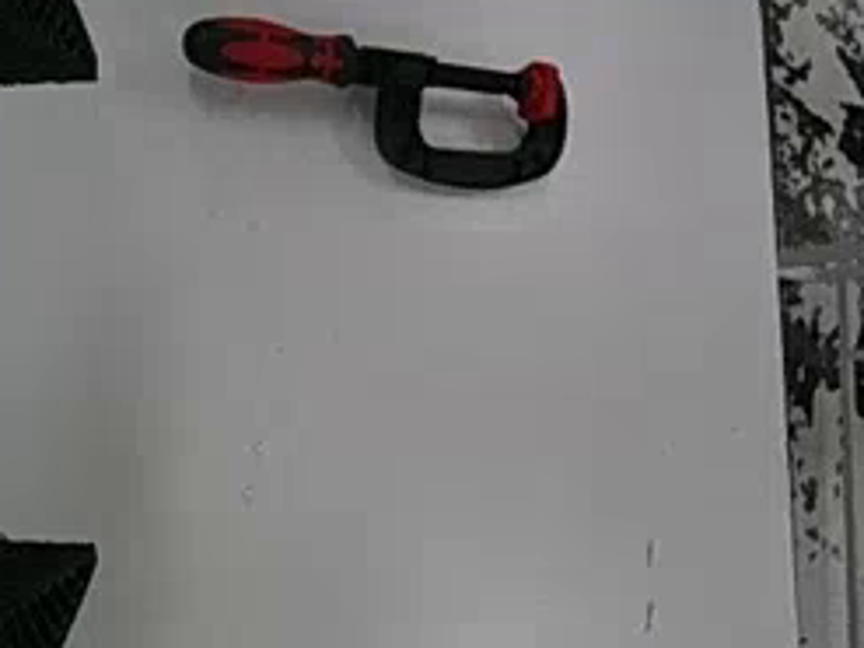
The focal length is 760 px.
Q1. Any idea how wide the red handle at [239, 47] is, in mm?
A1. 23

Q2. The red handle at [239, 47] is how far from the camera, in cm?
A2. 30.9

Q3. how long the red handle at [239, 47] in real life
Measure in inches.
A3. 2.9

